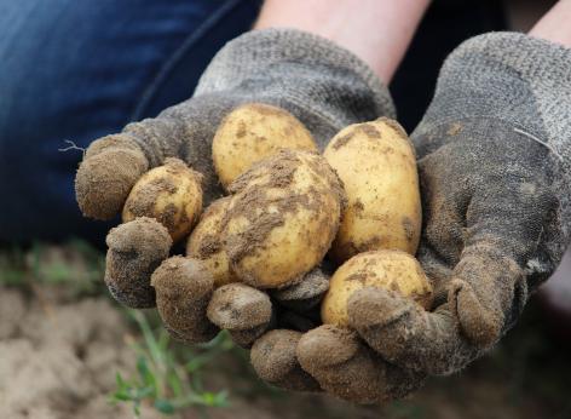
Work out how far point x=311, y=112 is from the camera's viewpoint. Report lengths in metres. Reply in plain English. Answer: Point x=311, y=112 has a depth from the camera of 0.739 metres.
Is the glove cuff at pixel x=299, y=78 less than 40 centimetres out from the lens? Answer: No.
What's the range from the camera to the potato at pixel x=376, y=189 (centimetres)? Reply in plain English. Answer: In camera coordinates, the potato at pixel x=376, y=189 has a depth of 64.1 centimetres.
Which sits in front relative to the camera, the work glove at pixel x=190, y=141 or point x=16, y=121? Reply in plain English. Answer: In this photo, of the work glove at pixel x=190, y=141 and point x=16, y=121, the one closer to the camera is the work glove at pixel x=190, y=141.
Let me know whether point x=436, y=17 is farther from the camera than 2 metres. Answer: No.
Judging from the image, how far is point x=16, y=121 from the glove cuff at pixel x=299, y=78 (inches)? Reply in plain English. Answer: Measured point to point, point x=16, y=121 and the glove cuff at pixel x=299, y=78 are 9.3 inches apart.
